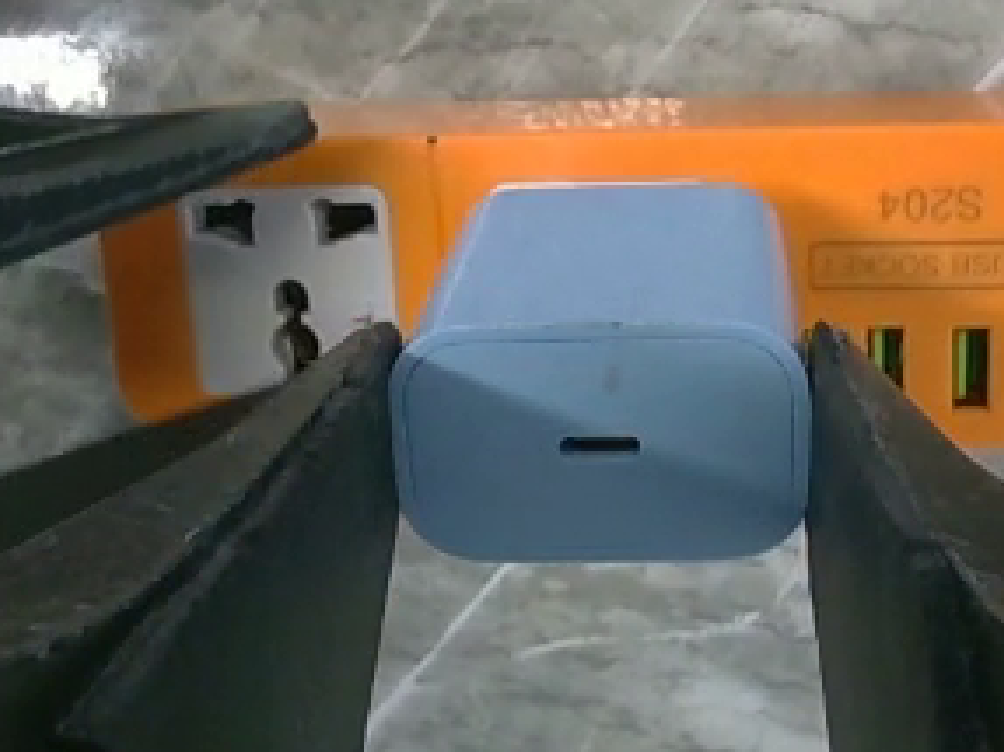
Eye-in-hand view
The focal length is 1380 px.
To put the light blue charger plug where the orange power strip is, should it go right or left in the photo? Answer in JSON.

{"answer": "right"}

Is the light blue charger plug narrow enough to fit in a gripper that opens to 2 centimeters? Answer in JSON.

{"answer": false}

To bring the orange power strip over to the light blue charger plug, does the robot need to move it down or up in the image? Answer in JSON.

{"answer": "down"}

